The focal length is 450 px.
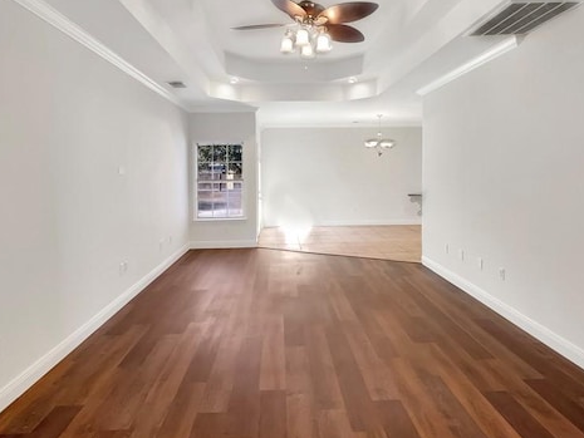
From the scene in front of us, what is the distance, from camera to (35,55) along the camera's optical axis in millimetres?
2975

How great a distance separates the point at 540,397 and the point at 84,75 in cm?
408

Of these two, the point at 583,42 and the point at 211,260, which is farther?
the point at 211,260

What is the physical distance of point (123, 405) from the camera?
2572 mm

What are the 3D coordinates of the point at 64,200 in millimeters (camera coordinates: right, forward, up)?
(-1715, 3364, 140)

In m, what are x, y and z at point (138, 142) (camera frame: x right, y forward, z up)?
(-1.80, 5.26, 0.90)

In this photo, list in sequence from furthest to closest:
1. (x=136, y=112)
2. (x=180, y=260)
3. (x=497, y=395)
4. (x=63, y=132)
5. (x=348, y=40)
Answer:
(x=180, y=260) → (x=136, y=112) → (x=348, y=40) → (x=63, y=132) → (x=497, y=395)

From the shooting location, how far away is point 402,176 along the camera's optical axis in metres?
12.0

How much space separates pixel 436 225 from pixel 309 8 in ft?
11.9

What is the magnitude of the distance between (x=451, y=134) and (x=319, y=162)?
6.44 meters

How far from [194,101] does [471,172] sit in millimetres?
4350

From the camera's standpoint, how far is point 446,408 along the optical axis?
2510 mm

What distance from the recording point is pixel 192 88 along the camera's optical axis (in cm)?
609

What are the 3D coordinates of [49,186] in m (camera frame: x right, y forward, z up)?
(-1.70, 3.13, 0.23)

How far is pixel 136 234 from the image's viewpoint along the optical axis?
5.18 metres

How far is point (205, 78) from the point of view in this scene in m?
6.37

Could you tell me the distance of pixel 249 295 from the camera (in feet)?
16.5

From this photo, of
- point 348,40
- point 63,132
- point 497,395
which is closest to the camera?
point 497,395

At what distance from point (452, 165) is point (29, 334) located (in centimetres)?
473

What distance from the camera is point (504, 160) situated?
4.17 meters

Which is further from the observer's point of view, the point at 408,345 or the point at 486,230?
the point at 486,230

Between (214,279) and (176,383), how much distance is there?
3.01 metres

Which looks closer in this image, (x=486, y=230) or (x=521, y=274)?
(x=521, y=274)
